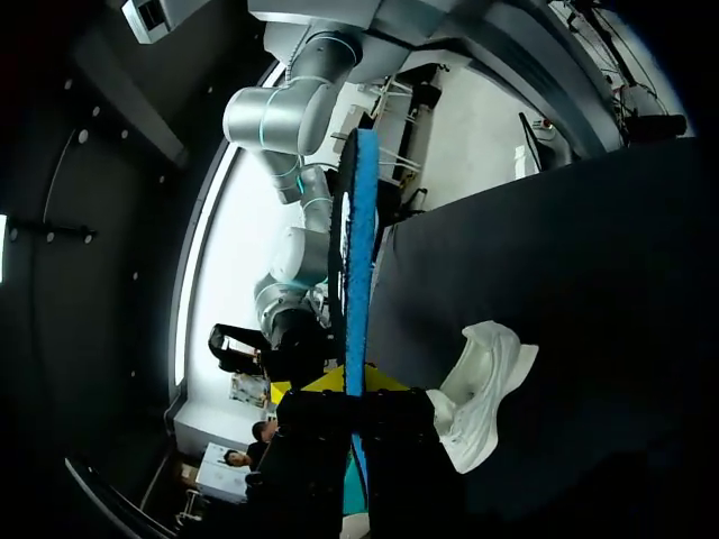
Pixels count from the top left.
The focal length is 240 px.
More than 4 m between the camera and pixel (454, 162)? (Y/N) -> N.
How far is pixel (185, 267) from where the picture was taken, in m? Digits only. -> 2.32
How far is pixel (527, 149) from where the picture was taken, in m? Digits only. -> 1.12
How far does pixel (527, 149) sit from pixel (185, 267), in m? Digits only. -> 3.50
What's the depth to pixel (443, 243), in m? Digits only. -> 0.60
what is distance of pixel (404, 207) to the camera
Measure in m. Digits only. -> 2.86
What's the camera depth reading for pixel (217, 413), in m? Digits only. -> 2.86
